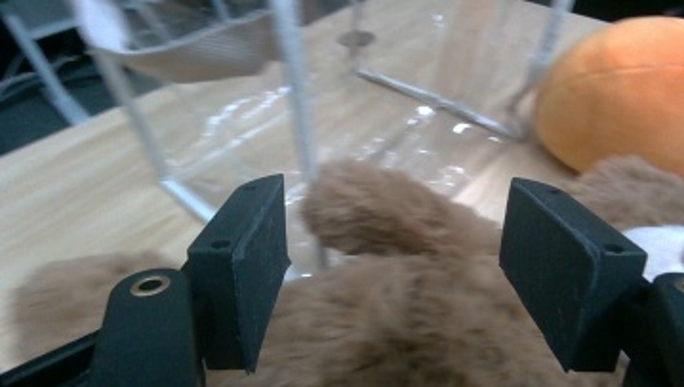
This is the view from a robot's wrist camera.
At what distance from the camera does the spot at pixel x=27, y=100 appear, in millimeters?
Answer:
1711 mm.
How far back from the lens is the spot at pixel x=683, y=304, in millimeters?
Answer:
60 mm.
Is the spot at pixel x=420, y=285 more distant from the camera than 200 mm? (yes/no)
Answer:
No.
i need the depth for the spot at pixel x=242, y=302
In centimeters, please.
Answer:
7.4 cm.
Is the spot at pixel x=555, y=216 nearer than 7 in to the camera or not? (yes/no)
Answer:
Yes.
